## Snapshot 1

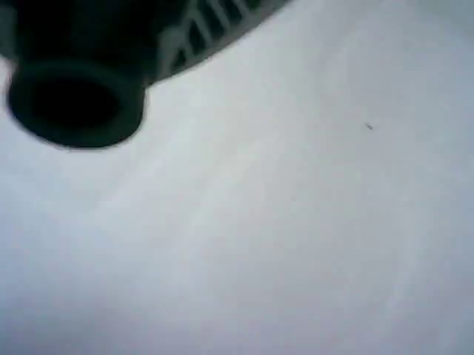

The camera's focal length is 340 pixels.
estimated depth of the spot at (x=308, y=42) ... 184 millimetres
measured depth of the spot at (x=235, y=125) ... 200 millimetres
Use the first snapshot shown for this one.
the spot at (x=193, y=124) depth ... 199 millimetres
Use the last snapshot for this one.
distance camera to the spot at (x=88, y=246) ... 228 millimetres
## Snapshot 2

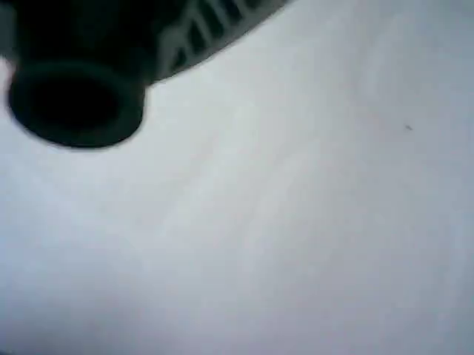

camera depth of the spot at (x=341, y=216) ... 219 millimetres
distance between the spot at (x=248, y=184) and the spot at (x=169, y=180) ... 50 millimetres
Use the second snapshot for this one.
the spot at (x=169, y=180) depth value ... 211 millimetres
